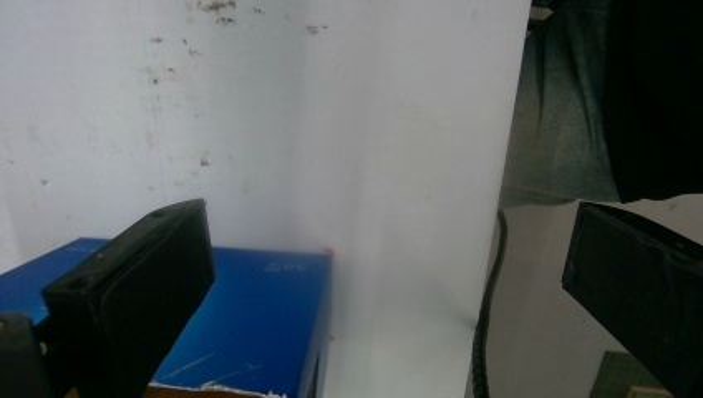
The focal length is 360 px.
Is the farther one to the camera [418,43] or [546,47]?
[546,47]

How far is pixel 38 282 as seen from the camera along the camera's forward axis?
0.265 m

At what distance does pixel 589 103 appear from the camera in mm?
387

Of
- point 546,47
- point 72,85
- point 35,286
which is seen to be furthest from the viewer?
point 546,47

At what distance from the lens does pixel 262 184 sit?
320 mm

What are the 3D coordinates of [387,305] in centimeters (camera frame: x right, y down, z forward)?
(3.4, 10.4, 35.0)

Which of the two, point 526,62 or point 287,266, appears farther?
point 526,62

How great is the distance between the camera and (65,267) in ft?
0.946

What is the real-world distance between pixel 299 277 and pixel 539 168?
0.305 metres

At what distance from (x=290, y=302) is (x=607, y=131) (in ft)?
1.220

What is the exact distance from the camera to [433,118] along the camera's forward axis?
29.6 cm

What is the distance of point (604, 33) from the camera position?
1.202 ft

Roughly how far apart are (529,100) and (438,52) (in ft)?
0.628

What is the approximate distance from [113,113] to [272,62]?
147 mm

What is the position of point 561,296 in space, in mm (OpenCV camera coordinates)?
(611, 283, 1046)

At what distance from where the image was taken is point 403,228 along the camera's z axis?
32.6 cm

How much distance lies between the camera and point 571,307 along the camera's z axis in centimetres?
105.5
